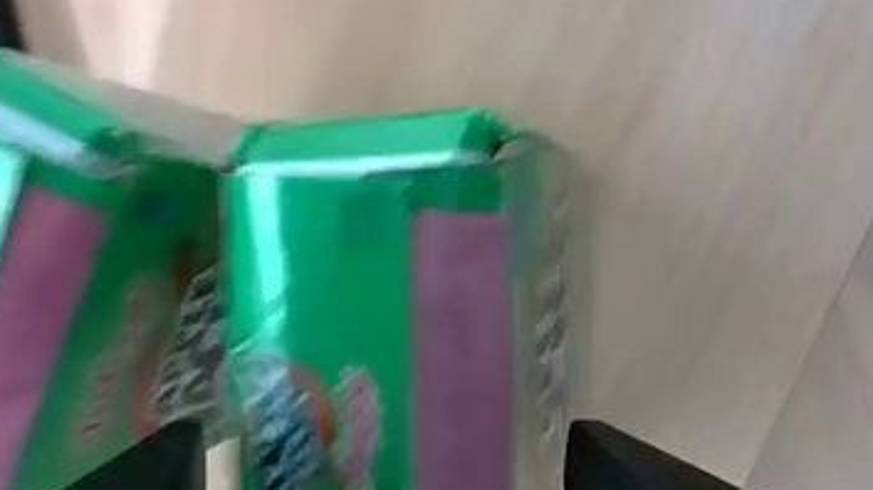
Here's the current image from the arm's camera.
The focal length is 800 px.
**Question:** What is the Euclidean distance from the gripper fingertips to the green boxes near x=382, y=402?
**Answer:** 1.3 centimeters

